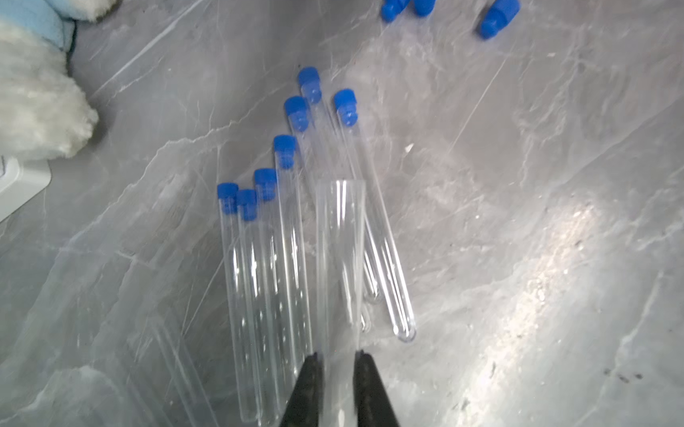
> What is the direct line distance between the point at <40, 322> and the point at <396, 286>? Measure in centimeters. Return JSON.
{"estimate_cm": 32.5}
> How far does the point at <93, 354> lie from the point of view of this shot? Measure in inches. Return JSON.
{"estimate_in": 9.2}
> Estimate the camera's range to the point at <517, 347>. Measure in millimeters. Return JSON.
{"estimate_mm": 157}
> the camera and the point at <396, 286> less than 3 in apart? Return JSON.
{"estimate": false}
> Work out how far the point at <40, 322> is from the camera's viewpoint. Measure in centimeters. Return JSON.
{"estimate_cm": 25.1}
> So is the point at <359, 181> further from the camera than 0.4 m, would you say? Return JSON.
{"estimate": false}
